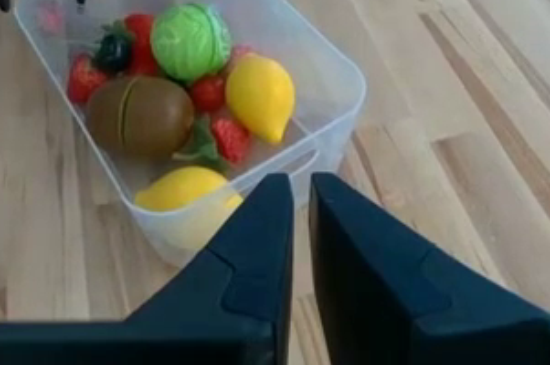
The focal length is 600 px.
The produce at pixel 260,86: how wide?
A) 3.3in
B) 1.6in
B) 1.6in
The produce at pixel 260,86 is how far from the camera?
A) 7.3in
B) 12.9in
B) 12.9in
